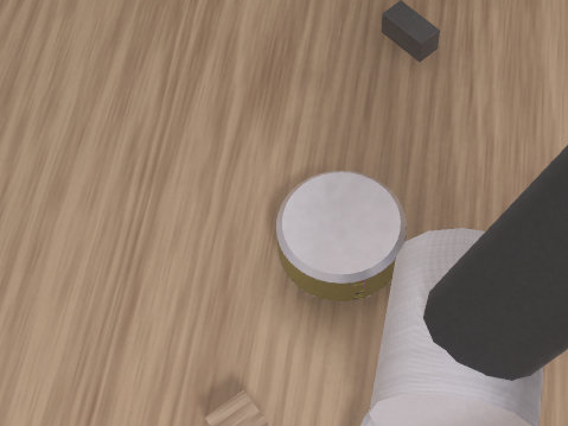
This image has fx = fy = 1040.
**Can you tell how far the can located at <340, 235> is from the camera? Answer in m. Round it.**
About 0.67 m.

**What's the depth of the block located at <410, 31> in this frame? Answer in m. Round it.**
Around 0.77 m.

**Let me know the depth of the surface at <426, 126>. Answer in m. Round it.**
It's roughly 0.75 m from the lens.

